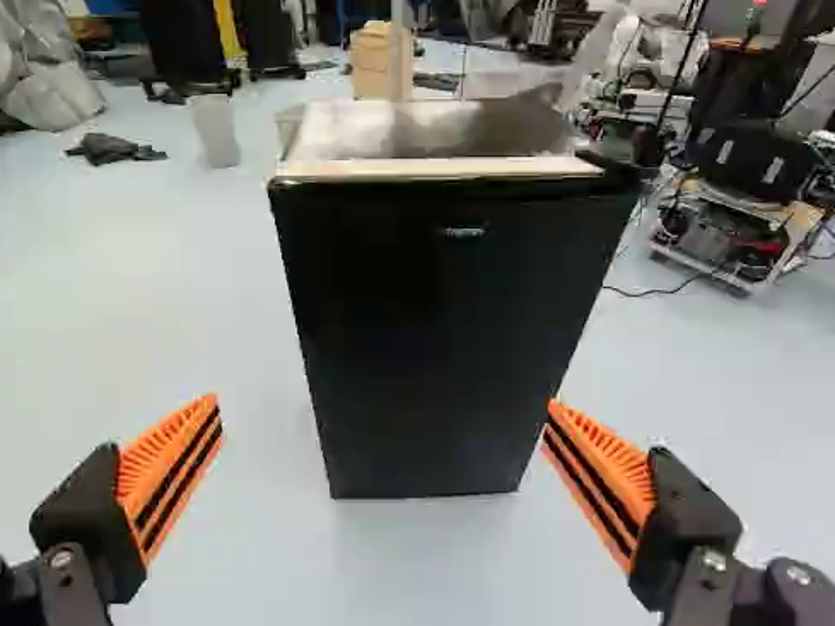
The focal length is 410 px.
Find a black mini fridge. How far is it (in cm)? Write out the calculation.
Location: (448, 318)
Opposite edges: (292, 306), (602, 282)
Span in the image = √((602 − 292)² + (306 − 282)²) = 311 px
Physical span ≈ 45.6 cm
Distance from the camera = focal length × physical span ÷ span in the image = 410 × 45.6 ÷ 311 = 60.1 cm
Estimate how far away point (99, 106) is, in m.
3.862
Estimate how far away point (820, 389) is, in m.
1.259
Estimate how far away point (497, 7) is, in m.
7.046
